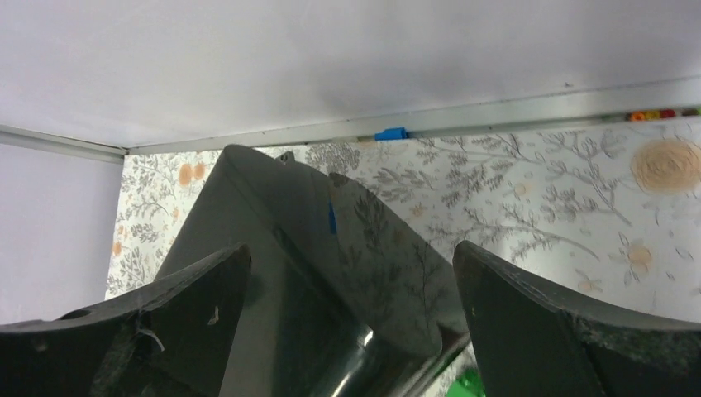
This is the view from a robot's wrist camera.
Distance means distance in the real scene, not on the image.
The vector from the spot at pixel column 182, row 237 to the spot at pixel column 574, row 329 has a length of 9.9 in.
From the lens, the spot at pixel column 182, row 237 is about 10.1 in away.
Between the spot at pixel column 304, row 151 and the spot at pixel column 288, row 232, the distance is 10.4 in.
